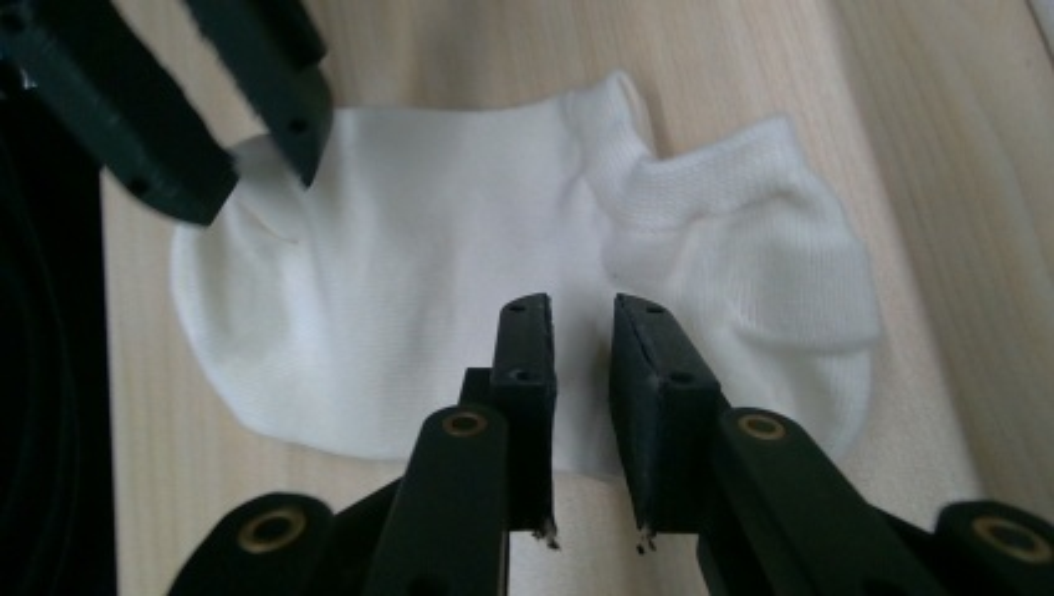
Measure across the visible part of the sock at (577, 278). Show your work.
Real size ≈ 16.7 cm
Opposite edges: (178, 310), (867, 255)
Apparent size = √((867 - 178)² + (310 - 255)²) = 691 px
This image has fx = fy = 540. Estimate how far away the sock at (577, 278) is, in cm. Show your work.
Distance = focal length · real size / apparent size = 540 · 16.7 / 691 = 13.1 cm
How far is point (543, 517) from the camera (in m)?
0.067
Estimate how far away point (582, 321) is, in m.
0.113
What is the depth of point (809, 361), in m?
0.112
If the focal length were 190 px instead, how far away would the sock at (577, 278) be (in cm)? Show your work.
Distance = focal length · real size / apparent size = 190 · 16.7 / 691 = 4.6 cm
